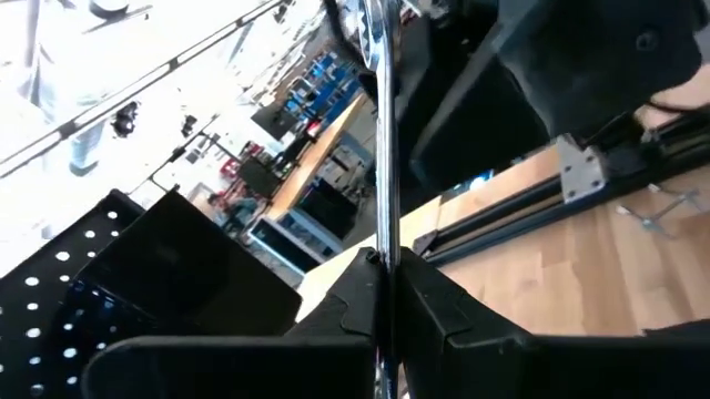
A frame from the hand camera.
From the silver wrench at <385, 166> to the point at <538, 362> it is 6.6cm.
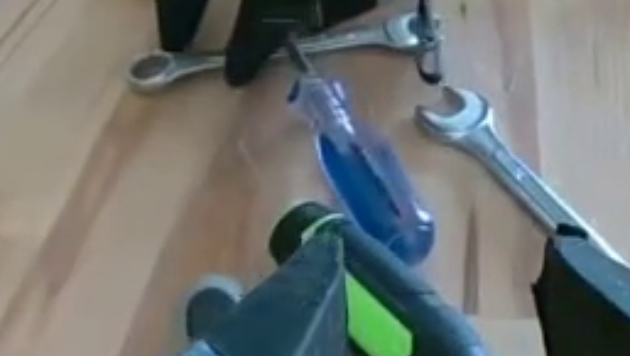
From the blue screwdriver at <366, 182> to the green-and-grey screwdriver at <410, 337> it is 7.4cm.
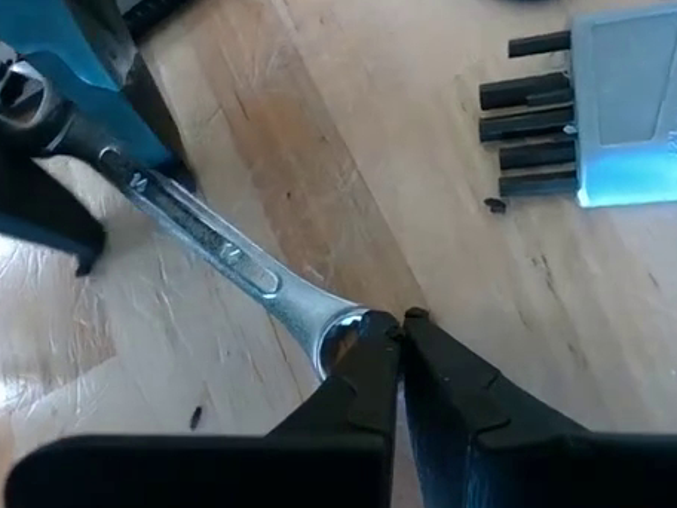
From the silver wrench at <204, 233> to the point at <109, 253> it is 3.6cm.
